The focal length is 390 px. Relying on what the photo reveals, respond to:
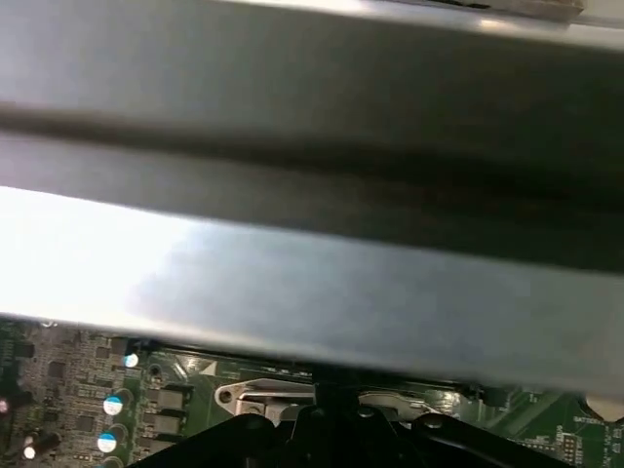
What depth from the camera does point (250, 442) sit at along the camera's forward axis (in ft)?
0.315

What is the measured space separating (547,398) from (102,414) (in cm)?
19.5

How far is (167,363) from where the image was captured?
169 millimetres

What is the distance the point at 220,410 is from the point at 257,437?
0.256 ft

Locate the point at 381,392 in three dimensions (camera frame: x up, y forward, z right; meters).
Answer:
(-0.066, 0.164, 0.030)

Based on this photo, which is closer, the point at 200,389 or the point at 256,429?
the point at 256,429

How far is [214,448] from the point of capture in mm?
91

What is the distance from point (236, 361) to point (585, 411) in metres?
0.153

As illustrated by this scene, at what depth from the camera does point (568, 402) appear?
165mm

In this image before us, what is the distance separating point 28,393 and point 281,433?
133 millimetres

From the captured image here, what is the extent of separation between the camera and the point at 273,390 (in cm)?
16.5

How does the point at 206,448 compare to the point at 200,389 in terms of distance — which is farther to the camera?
the point at 200,389

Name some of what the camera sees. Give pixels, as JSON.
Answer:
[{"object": "grey metal case wall", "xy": [312, 245]}]

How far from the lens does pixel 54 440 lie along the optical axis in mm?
164

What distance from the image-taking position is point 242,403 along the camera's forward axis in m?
0.164

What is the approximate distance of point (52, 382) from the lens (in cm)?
16.8

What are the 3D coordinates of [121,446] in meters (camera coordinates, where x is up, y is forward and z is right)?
(-0.090, 0.165, -0.083)
